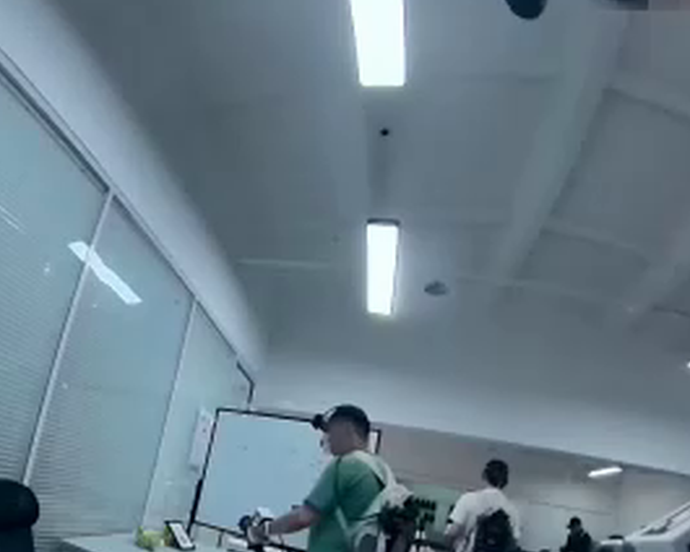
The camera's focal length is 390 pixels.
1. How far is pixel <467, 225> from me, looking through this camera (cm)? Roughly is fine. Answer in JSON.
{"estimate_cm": 381}
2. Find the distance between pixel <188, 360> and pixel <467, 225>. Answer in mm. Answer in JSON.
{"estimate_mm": 2655}
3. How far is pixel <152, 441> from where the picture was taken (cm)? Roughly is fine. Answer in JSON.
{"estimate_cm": 195}
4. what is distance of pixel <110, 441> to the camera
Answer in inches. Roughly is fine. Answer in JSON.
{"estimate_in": 60}
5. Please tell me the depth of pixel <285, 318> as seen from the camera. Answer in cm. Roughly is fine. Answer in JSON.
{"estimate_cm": 472}
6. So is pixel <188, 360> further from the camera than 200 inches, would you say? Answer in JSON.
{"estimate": false}
